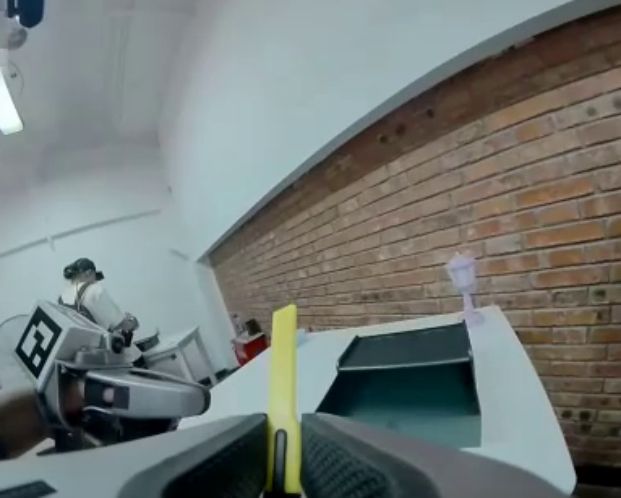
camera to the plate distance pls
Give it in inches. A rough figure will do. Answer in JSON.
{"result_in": null}
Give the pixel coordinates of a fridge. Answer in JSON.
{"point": null}
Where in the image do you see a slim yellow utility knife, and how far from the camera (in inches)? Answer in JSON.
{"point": [282, 386], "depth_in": 4}
